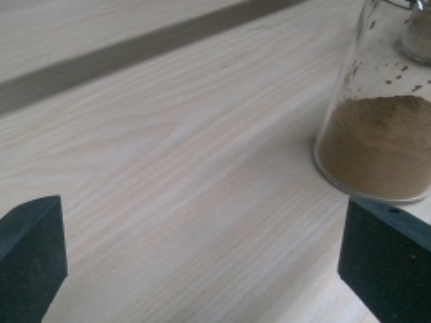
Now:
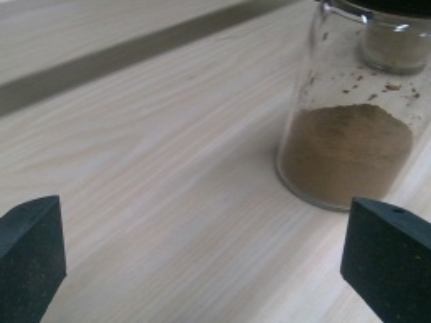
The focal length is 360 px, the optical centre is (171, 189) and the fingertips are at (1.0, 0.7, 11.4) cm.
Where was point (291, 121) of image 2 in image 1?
[332, 110]
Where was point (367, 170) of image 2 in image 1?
[411, 161]
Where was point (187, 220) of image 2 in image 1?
[225, 206]
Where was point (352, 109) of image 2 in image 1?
[394, 100]
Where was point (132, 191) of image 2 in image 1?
[170, 177]
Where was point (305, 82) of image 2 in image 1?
[349, 71]
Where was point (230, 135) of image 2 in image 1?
[267, 124]
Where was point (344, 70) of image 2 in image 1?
[388, 59]
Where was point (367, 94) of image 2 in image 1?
[411, 85]
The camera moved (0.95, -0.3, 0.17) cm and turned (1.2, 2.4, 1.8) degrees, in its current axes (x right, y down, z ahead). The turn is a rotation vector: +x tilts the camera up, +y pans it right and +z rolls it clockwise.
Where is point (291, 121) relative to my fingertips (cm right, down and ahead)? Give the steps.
Same point in image 1: (332, 110)
Lens distortion: small
Corrected for the turn = (332, 110) rotated by (-1.2, -2.4, -1.8) degrees = (311, 114)
Disparity in x = 311 - 291 = 20 px
Pixels from centre = 311 - 171 = 140 px
Depth = (focal length * move right - pixels from centre * move ahead) / disparity = (360 * 0.95 - 140 * 0.17) / 20 = (342 - 23.8) / 20 = 318.2 / 20 = 15.9 cm
Right of the camera = (x - centre x) * depth / focal length = (291 - 171) * 15.9 / 360 = 5.3 cm
Down from the camera = (y - centre y) * depth / focal length = (121 - 189) * 15.9 / 360 = -3.0 cm
Offset = (right, down, depth) - fingertips = (5.3, -3.0, 15.9) - (1.0, 0.7, 11.4) = (4.3, -3.7, 4.5) cm
Between the fingers? no
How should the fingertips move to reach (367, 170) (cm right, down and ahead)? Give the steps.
Same point in image 1: (411, 161)
Lens distortion: small
Corrected for the turn = (411, 161) rotated by (-1.2, -2.4, -1.8) degrees = (389, 162)
Disparity in x = 389 - 367 = 22 px
Pixels from centre = 389 - 171 = 218 px
Depth = (focal length * move right - pixels from centre * move ahead) / disparity = (360 * 0.95 - 218 * 0.17) / 22 = (342 - 37.06) / 22 = 304.94 / 22 = 13.9 cm
Right of the camera = (x - centre x) * depth / focal length = (367 - 171) * 13.9 / 360 = 7.6 cm
Down from the camera = (y - centre y) * depth / focal length = (170 - 189) * 13.9 / 360 = -0.7 cm
Offset = (right, down, depth) - fingertips = (7.6, -0.7, 13.9) - (1.0, 0.7, 11.4) = (6.6, -1.4, 2.5) cm
Between the fingers? no
